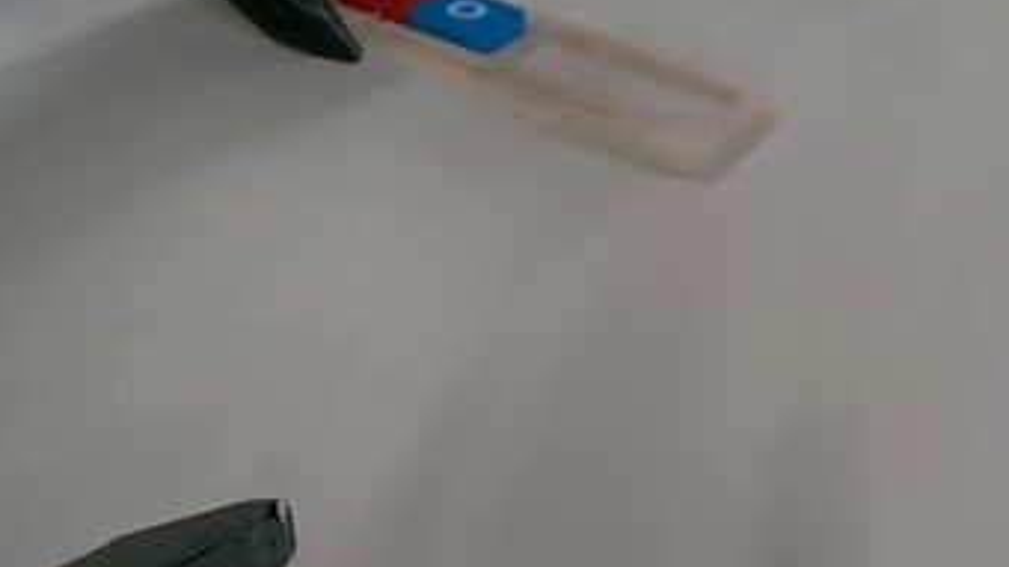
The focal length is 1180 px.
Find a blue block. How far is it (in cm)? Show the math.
Pixel: (482, 22)
Endpoints: (419, 3), (520, 37)
Size in pixels = √((520 - 419)² + (37 - 3)²) = 107 px
Physical size ≈ 3.7 cm
Distance = focal length × physical size / size in pixels = 1180 × 3.7 / 107 = 40.8 cm
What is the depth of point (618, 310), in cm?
29.9
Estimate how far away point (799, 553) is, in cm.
24.1
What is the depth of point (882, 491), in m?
0.256
